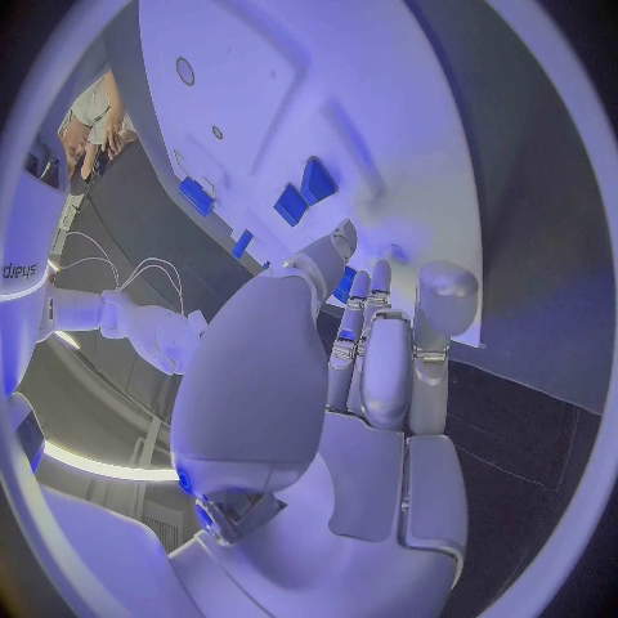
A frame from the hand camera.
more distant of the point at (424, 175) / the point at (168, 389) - the point at (168, 389)
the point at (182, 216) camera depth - 95 centimetres
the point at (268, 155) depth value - 11 centimetres
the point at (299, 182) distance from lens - 12 centimetres
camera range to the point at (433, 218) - 8 centimetres
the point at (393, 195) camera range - 9 centimetres
